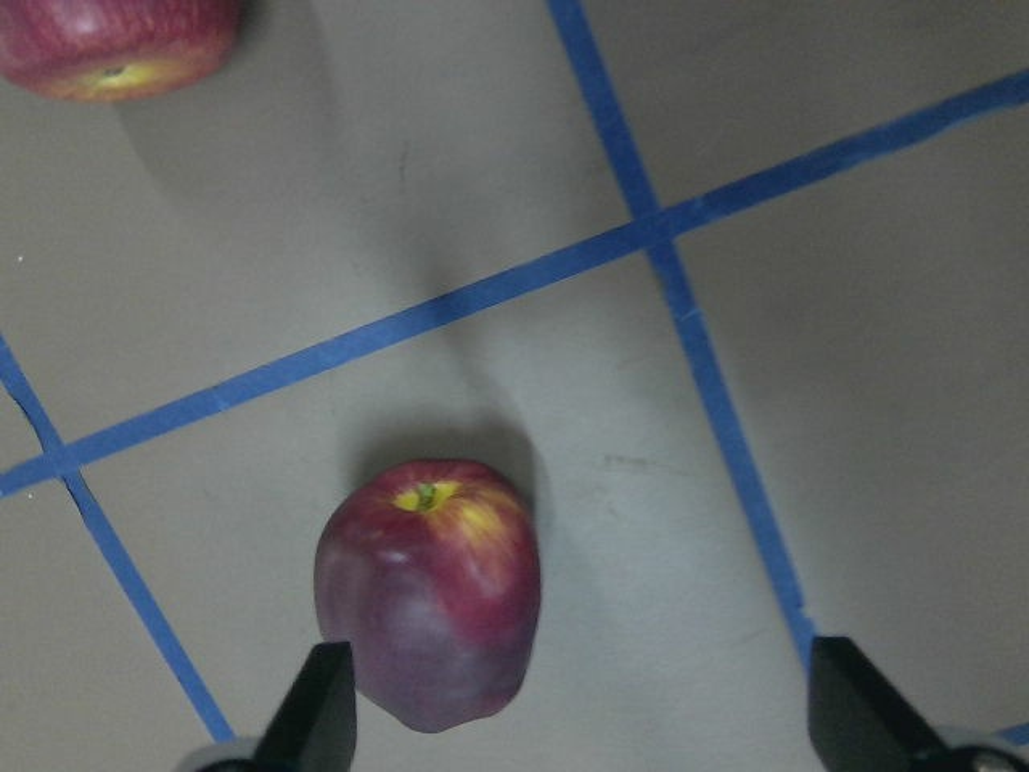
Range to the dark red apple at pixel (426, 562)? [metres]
0.222 m

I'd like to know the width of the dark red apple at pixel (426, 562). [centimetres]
7.2 cm

